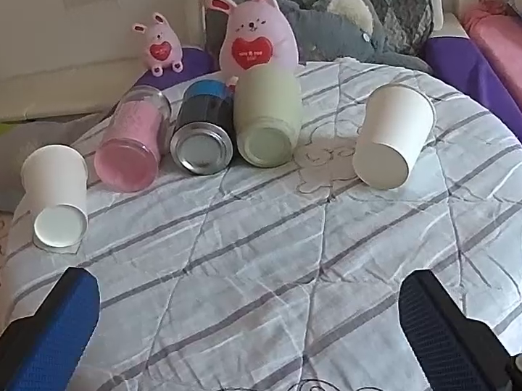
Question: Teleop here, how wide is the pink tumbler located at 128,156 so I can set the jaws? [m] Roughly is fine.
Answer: About 0.06 metres across.

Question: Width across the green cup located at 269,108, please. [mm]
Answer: About 69 millimetres across.

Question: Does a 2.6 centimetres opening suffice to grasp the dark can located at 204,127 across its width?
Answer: Nope.

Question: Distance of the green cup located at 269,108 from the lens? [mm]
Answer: It's about 448 millimetres away.

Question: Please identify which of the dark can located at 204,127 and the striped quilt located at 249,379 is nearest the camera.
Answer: The striped quilt is the nearer one.

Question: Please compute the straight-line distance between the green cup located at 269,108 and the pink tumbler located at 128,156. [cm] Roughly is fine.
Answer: 15 centimetres

